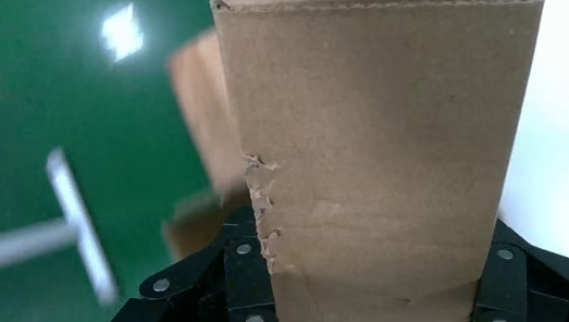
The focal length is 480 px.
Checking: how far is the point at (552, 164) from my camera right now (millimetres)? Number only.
544

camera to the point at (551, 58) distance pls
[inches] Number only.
20.6

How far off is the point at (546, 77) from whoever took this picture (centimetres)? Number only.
52.9

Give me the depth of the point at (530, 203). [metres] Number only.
0.558

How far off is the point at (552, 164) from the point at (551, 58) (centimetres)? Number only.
12.4

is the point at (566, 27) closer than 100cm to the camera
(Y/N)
Y

